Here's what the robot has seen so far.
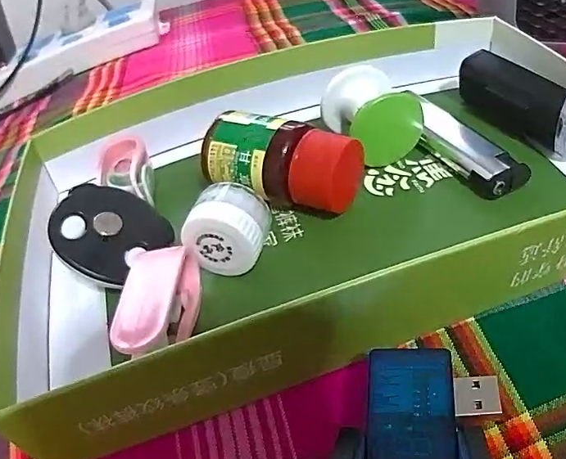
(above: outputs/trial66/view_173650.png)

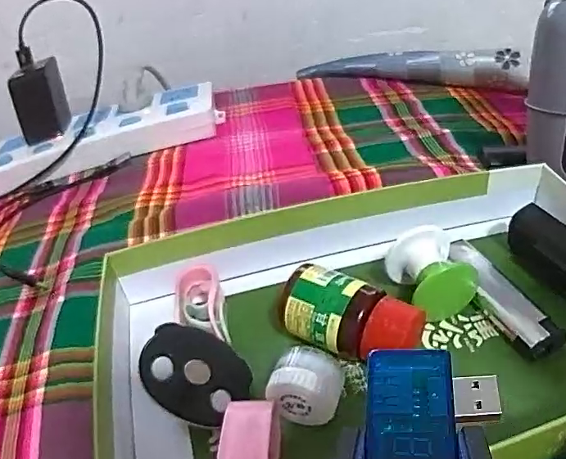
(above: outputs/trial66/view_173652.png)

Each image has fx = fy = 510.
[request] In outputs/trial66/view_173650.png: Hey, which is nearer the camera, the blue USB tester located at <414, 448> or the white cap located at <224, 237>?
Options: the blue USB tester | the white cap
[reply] the blue USB tester
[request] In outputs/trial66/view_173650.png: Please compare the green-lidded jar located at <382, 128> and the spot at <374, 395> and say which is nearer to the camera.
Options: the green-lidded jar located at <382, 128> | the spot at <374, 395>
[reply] the spot at <374, 395>
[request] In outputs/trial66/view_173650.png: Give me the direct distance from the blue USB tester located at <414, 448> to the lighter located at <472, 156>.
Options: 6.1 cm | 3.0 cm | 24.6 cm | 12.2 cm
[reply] 12.2 cm
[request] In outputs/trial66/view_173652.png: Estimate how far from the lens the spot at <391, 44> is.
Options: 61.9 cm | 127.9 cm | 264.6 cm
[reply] 61.9 cm
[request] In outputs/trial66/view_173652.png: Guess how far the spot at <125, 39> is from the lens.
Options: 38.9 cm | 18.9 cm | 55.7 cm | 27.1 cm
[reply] 55.7 cm
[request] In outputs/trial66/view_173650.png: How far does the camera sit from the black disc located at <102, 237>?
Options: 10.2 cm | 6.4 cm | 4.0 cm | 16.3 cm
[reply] 16.3 cm
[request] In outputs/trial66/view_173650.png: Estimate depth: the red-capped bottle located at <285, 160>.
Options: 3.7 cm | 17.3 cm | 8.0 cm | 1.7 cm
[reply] 17.3 cm
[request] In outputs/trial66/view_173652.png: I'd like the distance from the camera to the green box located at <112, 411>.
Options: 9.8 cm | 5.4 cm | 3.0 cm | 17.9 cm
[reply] 17.9 cm
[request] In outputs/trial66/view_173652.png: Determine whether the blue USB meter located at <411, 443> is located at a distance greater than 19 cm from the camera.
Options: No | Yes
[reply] No
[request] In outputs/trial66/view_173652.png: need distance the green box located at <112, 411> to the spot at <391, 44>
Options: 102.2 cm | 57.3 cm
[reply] 57.3 cm
